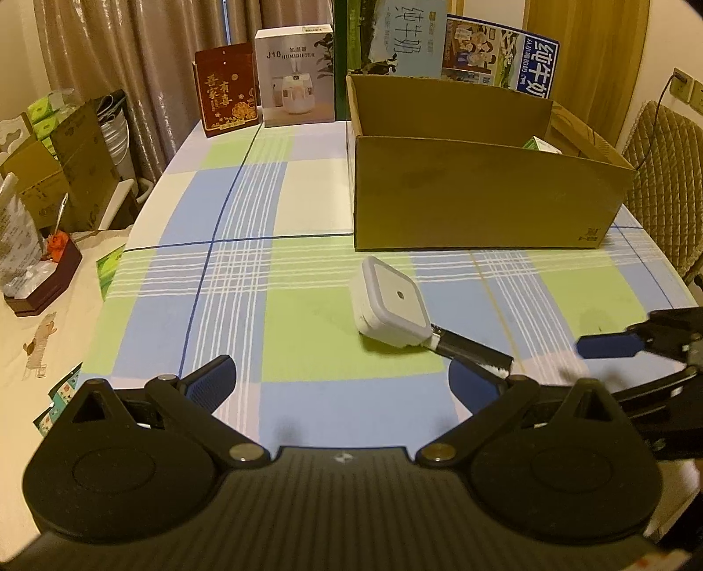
Could you estimate how far pixel <332, 221> is from the camera? Answer in inches. No need to be exact. Answer in JSON.

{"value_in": 15}

Give me the range from the camera to pixel <309, 26>. Answer in inches. No need to be exact. Answer in JSON.

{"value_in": 18}

Find the distance between pixel <511, 119> and the camera. Answer in inches. No need to be exact. Answer in JSON.

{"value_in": 16}

Can you tell if pixel <520, 176> is closer to the camera than pixel <182, 103>? Answer in JSON.

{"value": true}

Please tell me the depth of pixel <485, 146> as seen from the camera. Answer in inches. No need to be exact. Answer in JSON.

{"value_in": 10}

Looking at this photo, what's the depth of pixel <143, 252>? Answer in inches. No need to be exact. Answer in JSON.

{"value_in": 14}

Please give distance of pixel <309, 26> from pixel <485, 146>. Answer in inches. No need to be exact. Answer in JSON.

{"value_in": 17}

Q: distance between pixel <520, 176> and pixel <332, 221>? Answer in inches. No need to be exact. Answer in JSON.

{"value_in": 8}

